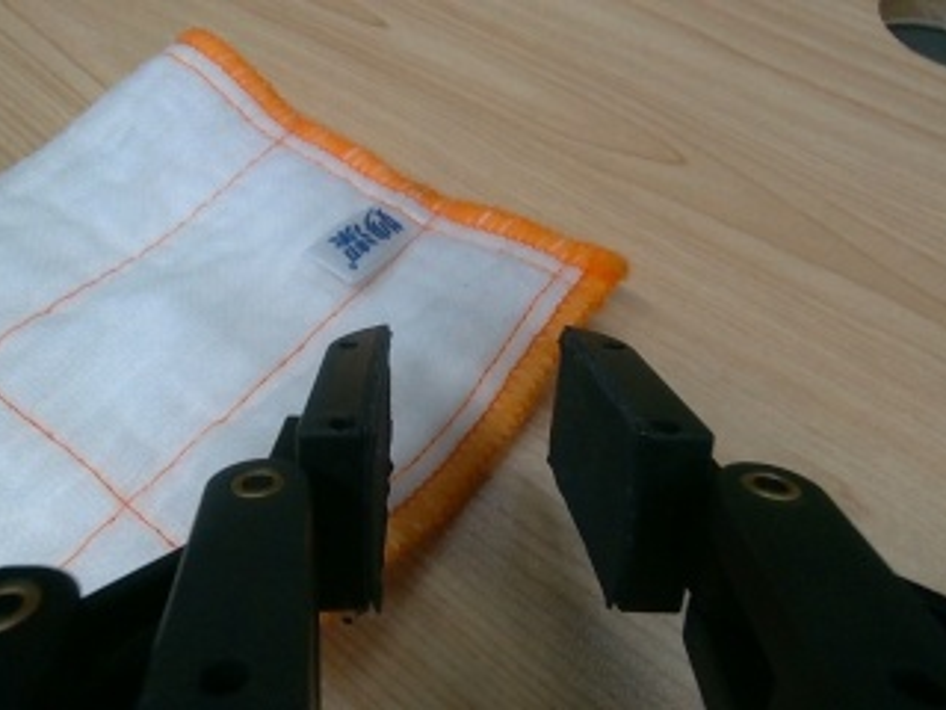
Would a gripper nudging the cloth at (57, 350) straight to the image's vertical midline push it left or right? right
If this photo were printed across a two-page spread, which page would the cloth at (57, 350) be on, left or right? left
